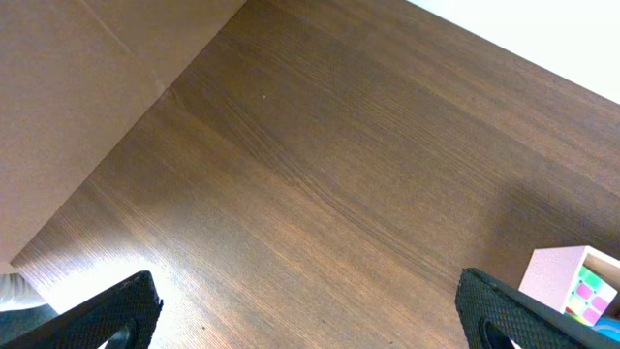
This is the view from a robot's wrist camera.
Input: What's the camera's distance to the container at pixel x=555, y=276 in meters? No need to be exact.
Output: 0.39 m
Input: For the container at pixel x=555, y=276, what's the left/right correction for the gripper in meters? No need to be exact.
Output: 0.30 m right
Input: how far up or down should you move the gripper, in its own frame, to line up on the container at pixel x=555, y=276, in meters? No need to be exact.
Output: 0.21 m down
